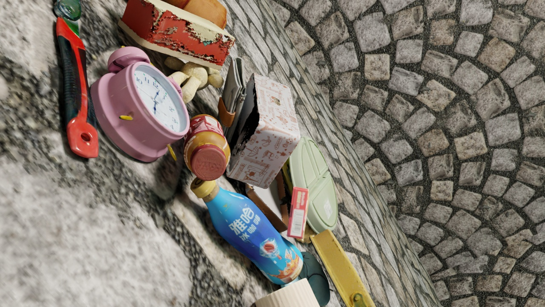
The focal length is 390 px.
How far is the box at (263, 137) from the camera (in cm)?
73.1
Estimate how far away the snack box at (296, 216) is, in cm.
64.5
